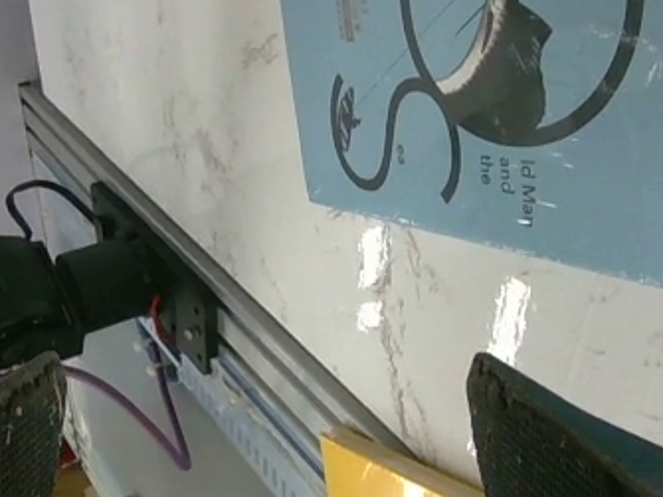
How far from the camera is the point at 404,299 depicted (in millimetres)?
338

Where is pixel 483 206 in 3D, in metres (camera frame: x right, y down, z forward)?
(0.050, -0.014, 0.261)

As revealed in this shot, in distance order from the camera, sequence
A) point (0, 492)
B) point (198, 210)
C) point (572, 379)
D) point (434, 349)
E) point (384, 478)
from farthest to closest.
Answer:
1. point (198, 210)
2. point (384, 478)
3. point (434, 349)
4. point (572, 379)
5. point (0, 492)

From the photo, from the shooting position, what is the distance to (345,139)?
31.4 cm

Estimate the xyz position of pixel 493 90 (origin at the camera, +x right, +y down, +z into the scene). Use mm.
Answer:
(49, -48, 243)

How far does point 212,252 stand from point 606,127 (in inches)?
12.60

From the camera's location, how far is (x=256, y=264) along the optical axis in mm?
447

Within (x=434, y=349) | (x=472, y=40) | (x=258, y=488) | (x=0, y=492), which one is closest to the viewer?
(x=0, y=492)

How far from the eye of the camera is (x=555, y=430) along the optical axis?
0.343ft

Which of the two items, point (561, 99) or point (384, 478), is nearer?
point (561, 99)

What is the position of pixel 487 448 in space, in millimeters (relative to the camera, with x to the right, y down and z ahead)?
(27, 34, 134)

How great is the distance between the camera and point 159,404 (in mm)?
682

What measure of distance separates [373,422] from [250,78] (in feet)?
0.602

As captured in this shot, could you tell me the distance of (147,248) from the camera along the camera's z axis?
1.829 ft

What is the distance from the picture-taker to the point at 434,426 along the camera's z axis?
34.6 centimetres

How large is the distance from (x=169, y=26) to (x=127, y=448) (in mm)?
537

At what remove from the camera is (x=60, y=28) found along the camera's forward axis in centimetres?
61.2

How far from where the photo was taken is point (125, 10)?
0.495 meters

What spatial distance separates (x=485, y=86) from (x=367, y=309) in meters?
0.147

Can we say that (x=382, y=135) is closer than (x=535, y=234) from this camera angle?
No

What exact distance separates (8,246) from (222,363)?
167mm

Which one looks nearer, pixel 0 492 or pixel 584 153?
pixel 0 492

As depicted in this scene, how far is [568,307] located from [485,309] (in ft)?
0.130
